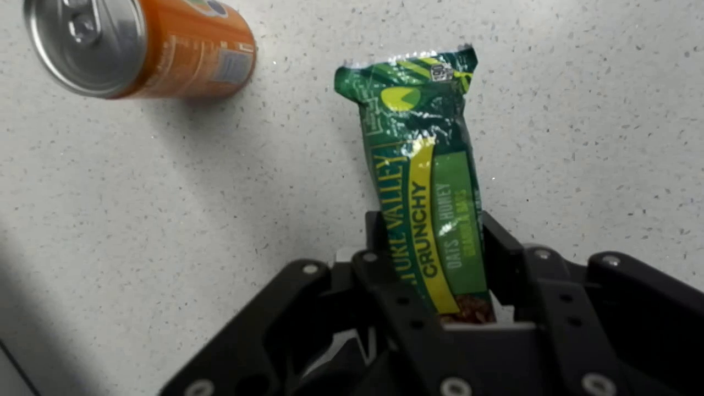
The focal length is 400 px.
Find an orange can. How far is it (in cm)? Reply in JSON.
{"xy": [198, 49], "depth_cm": 18.7}
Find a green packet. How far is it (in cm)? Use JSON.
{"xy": [421, 181], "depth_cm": 14.2}
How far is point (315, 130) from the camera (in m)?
0.26
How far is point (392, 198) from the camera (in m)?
0.14
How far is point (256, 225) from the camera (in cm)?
28.2
